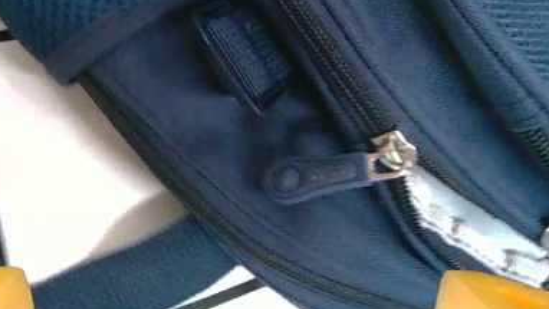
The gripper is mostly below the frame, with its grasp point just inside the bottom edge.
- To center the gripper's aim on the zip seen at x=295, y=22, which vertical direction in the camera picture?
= up
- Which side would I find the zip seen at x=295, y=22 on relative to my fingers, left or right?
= right
